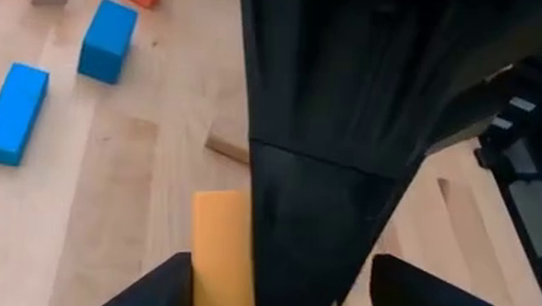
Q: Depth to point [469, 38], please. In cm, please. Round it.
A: around 8 centimetres
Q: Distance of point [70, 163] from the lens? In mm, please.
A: around 304 millimetres
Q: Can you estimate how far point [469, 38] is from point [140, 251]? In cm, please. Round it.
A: around 25 centimetres
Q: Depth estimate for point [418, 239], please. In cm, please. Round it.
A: around 41 centimetres
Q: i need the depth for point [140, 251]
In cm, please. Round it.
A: around 29 centimetres
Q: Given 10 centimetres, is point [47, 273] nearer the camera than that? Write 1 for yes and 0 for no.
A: 0
